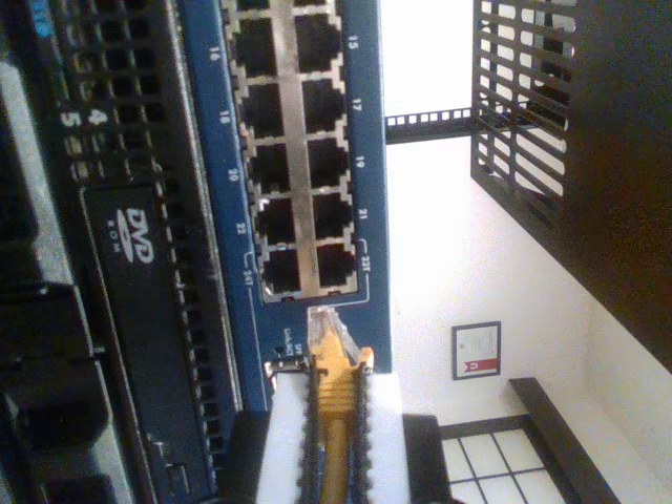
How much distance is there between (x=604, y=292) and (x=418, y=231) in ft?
10.367

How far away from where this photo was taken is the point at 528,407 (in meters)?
4.177

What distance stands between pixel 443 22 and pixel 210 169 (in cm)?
252.4

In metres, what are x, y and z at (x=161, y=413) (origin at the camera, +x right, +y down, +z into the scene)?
(-0.047, 0.042, 0.165)

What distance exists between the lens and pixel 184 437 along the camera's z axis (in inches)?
6.67

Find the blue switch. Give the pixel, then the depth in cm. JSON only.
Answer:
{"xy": [362, 158], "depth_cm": 15.8}

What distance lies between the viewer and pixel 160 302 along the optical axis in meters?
0.153

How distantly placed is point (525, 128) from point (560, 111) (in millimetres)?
67

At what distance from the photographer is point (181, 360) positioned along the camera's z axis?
0.160 metres

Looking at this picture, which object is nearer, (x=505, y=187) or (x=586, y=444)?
(x=505, y=187)

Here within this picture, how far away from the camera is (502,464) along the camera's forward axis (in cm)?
397.5

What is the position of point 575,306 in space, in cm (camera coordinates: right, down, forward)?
(144.4, 35.0, 400.3)

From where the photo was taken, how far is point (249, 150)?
0.152m

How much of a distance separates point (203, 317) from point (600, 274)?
0.283 meters

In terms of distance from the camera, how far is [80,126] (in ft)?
0.440

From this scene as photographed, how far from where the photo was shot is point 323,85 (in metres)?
0.150

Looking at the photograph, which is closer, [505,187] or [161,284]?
[161,284]

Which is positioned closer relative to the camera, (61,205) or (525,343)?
(61,205)

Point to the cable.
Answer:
(334, 421)
